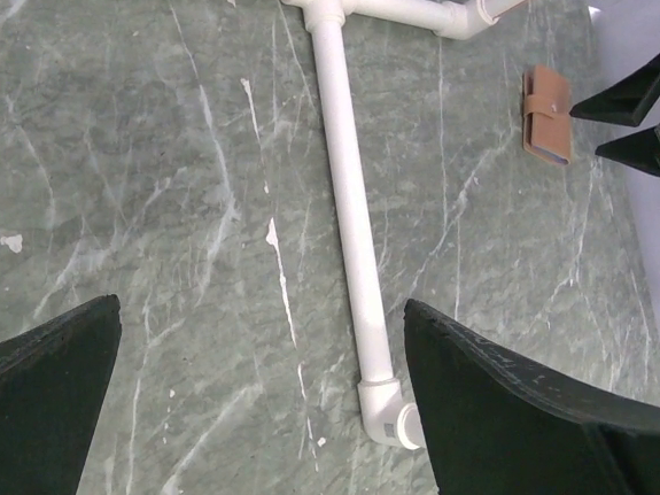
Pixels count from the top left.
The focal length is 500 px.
depth of point 118,169: 317 millimeters.
point 142,263 z distance from camera: 318 millimeters.
direct distance point 142,263–point 393,416: 212 millimeters.
point 393,416 distance to camera: 373 millimeters.
point 241,141 distance from lens: 377 millimeters.
camera range to point 595,14: 788 millimeters.
point-to-point distance point 401,206–point 595,14: 558 millimeters.
camera range to point 653,280: 759 millimeters.
